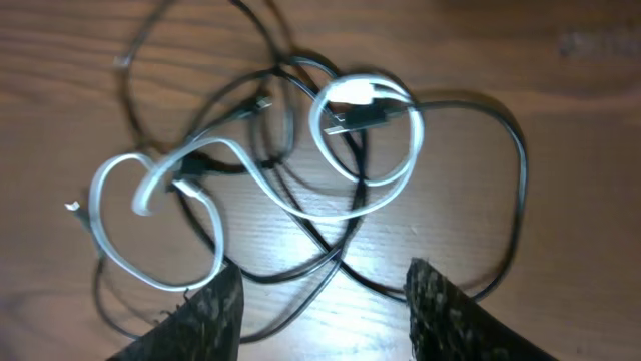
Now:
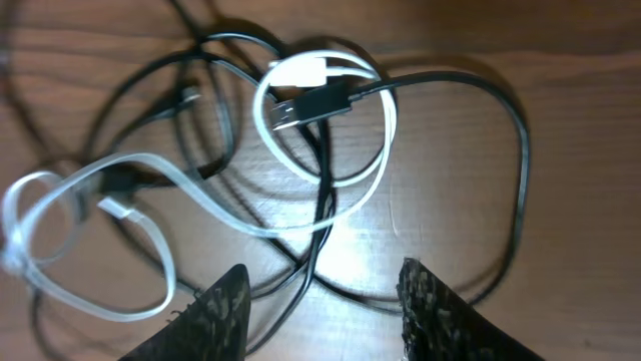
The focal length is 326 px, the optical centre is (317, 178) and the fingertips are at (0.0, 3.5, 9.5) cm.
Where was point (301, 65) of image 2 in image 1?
[355, 87]
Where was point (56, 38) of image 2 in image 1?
[168, 54]
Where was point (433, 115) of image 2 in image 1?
[450, 135]
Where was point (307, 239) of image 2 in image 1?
[340, 229]
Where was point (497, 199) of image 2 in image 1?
[500, 207]
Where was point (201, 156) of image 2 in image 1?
[264, 153]
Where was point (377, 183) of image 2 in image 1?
[403, 185]
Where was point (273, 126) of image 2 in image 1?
[326, 132]
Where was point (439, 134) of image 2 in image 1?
[453, 151]
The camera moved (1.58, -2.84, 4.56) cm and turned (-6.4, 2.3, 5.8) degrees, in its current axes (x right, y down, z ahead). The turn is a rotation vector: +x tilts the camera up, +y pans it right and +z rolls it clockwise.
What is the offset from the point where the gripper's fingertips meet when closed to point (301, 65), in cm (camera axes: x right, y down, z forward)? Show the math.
In image 1: (355, 87)
Lens distortion: small
Corrected for the turn = (355, 87) rotated by (6.4, -2.3, -5.8) degrees = (331, 44)
Shift in x = 331 - 301 = 30 px
Pixels from centre = 331 - 317 = 14 px
Depth = (focal length * move right - pixels from centre * move ahead) / shift = (326 * 1.58 - 14 * 4.56) / 30 = (515.08 - 63.84) / 30 = 451.24 / 30 = 15.0 cm
Right of the camera = (x - centre x) * depth / focal length = (301 - 317) * 15.0 / 326 = -0.7 cm
Down from the camera = (y - centre y) * depth / focal length = (65 - 178) * 15.0 / 326 = -5.2 cm
Offset = (right, down, depth) - fingertips = (-0.7, -5.2, 15.0) - (0.0, 3.5, 9.5) = (-0.7, -8.7, 5.5) cm
Between the fingers? no
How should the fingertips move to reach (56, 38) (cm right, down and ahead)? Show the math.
In image 1: (168, 54)
Lens distortion: small
Corrected for the turn = (168, 54) rotated by (6.4, -2.3, -5.8) degrees = (129, 25)
Shift in x = 129 - 56 = 73 px
Pixels from centre = 129 - 317 = -188 px
Depth = (focal length * move right - pixels from centre * move ahead) / shift = (326 * 1.58 - (-188) * 4.56) / 73 = (515.08 - (-857.28)) / 73 = 1372.36 / 73 = 18.8 cm
Right of the camera ~ -15.2 cm
Down from the camera ~ -8.2 cm
Offset = (right, down, depth) - fingertips = (-15.2, -8.2, 18.8) - (0.0, 3.5, 9.5) = (-15.2, -11.7, 9.3) cm
Between the fingers? no
